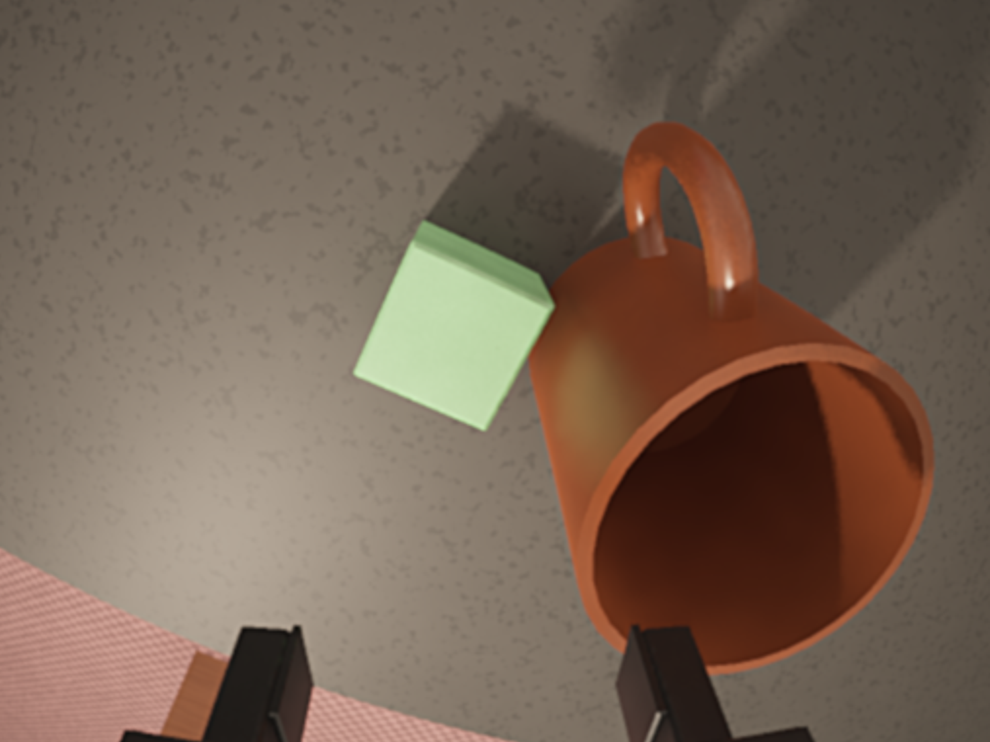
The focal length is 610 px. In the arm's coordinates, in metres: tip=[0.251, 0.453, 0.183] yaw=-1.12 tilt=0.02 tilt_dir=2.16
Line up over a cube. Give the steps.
Cube: at (455, 327)
Where the gripper would land: (468, 406)
Offset right in the picture ≈ -0.003 m
Offset up in the picture ≈ 0.042 m
Picture right, in the arm's axes = (cos(yaw), sin(yaw)) = (cos(-1.12), sin(-1.12)) = (0.436, -0.900)
Picture up, in the arm's axes = (-sin(yaw), cos(yaw)) = (0.900, 0.436)
Move = offset right · picture right + offset up · picture up = -0.003 · (0.436, -0.900) + 0.042 · (0.900, 0.436) = (0.036, 0.021) m
New position = tip + move = (0.251, 0.453) + (0.036, 0.021) = (0.287, 0.474) m
Distance to move = √(0.036² + 0.021²) = 0.042 m
Already lined up (within 0.02 m)? 0.042 ≥ 0.02, so no
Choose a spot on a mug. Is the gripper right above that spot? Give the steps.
Mug: at (742, 465)
Where the gripper would land: (468, 406)
Offset right in the picture ≈ 0.089 m
Offset up in the picture ≈ -0.003 m
Picture right, in the arm's axes = (cos(yaw), sin(yaw)) = (cos(-1.12), sin(-1.12)) = (0.436, -0.900)
Picture up, in the arm's axes = (-sin(yaw), cos(yaw)) = (0.900, 0.436)
Move = offset right · picture right + offset up · picture up = 0.089 · (0.436, -0.900) + (-0.003) · (0.900, 0.436) = (0.036, -0.081) m
New position = tip + move = (0.251, 0.453) + (0.036, -0.081) = (0.287, 0.372) m
Distance to move = √(0.036² + (-0.081)²) = 0.089 m
Lined up (within 0.02 m)? 0.089 ≥ 0.02, so no
